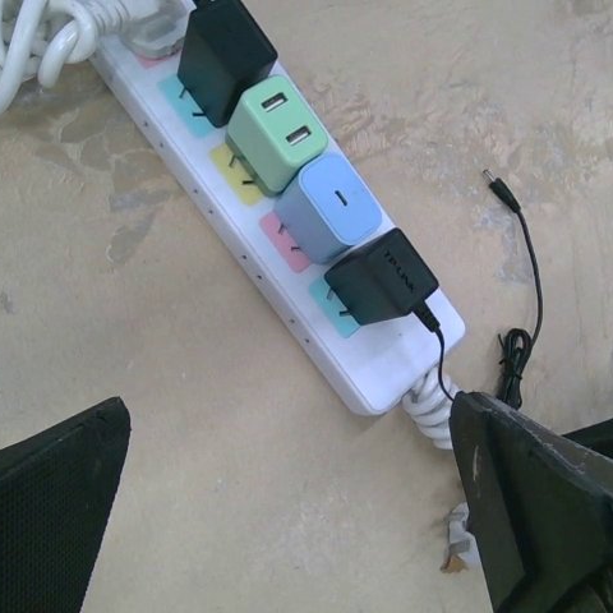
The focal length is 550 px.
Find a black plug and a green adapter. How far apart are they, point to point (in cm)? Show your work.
Black plug: at (381, 280), depth: about 24.5 cm
Green adapter: at (276, 134), depth: about 23.9 cm
Offset in the image plane: about 7.8 cm
Depth offset = 24.5 - 23.9 = 0.6 cm
Straight-line distance = sqrt(offset in the image plane^2 + depth offset^2) = sqrt(7.8^2 + 0.6^2) = 7.8 cm
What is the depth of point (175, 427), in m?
0.281
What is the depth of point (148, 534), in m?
0.270
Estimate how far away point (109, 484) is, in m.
0.129
